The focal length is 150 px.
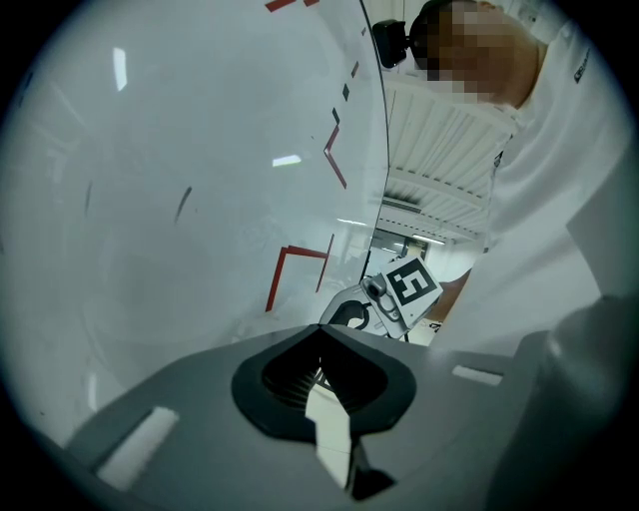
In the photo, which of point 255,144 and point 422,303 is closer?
point 255,144

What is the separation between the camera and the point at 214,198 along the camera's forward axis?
3.33 inches

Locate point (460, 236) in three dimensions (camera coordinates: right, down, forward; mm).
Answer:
(4327, -551, 3662)

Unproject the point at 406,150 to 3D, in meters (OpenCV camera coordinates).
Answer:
(1.279, -1.548, 1.805)

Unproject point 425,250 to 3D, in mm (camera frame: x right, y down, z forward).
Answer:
(3844, -139, 4880)

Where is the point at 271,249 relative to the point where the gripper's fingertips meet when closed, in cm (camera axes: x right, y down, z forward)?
(-5.9, -5.8, 4.0)

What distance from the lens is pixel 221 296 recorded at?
0.108 m

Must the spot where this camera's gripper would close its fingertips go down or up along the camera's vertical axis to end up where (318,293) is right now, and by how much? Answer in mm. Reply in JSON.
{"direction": "down", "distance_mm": 32}

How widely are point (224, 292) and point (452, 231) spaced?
5.162 m

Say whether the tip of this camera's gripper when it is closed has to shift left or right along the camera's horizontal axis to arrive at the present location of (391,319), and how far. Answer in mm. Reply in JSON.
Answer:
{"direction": "right", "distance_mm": 94}

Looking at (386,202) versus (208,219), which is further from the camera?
(386,202)

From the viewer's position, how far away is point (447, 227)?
3514mm

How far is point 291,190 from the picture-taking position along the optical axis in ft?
0.495

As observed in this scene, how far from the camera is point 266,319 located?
6.75 inches

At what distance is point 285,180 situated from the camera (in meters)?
0.139

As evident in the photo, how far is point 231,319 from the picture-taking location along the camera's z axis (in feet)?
0.400

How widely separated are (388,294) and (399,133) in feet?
7.705

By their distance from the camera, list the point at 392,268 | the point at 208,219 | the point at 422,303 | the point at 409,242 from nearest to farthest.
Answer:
the point at 208,219 < the point at 422,303 < the point at 392,268 < the point at 409,242

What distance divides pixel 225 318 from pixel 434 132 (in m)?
2.457

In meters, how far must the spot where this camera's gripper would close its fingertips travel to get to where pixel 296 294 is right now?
0.125

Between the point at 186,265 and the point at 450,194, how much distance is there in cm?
340.0

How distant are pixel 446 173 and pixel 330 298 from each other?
9.544 ft

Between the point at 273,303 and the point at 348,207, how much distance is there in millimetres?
266

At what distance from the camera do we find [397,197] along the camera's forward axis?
320.8 cm

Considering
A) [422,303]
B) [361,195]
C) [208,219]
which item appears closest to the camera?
[208,219]

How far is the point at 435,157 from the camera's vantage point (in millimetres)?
1678

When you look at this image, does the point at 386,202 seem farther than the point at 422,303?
Yes
